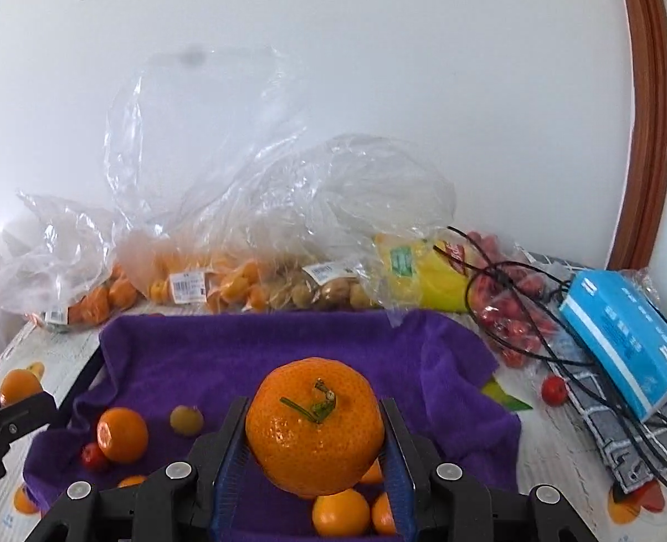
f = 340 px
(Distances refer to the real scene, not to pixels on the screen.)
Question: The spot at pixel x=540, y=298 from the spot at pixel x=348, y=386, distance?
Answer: 321 mm

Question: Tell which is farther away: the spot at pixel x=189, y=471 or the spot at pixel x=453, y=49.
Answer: The spot at pixel x=453, y=49

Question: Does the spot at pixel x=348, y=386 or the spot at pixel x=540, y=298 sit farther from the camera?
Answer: The spot at pixel x=540, y=298

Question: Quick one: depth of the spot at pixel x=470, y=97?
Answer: 375 mm

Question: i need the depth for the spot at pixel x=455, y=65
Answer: 355 mm

